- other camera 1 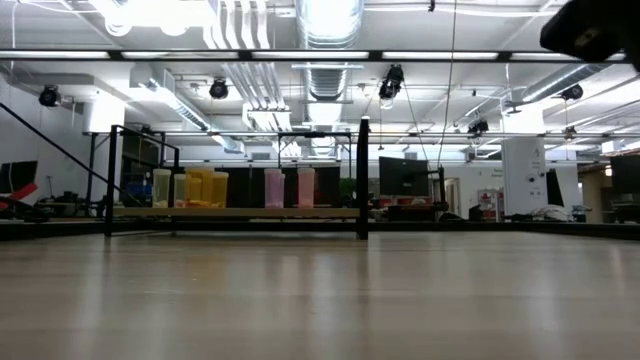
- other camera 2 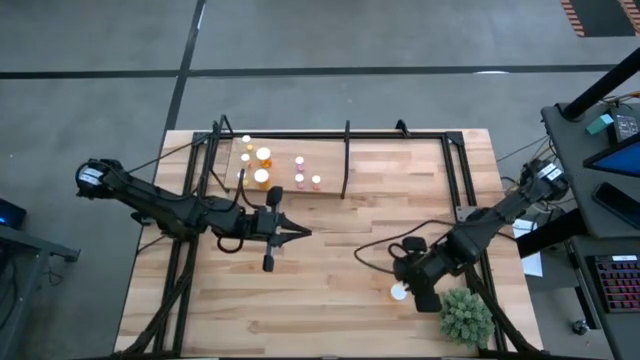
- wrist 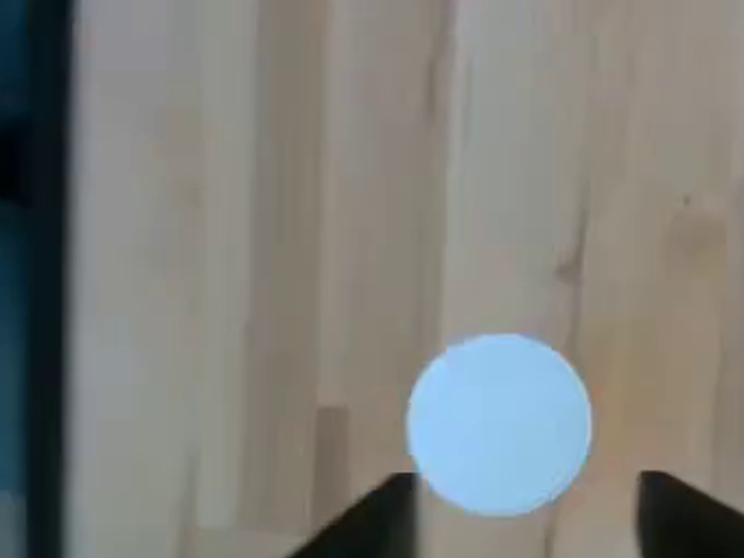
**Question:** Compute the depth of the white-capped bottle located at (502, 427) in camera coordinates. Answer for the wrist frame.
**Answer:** 0.170 m

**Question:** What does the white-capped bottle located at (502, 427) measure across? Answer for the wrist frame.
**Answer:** 0.045 m

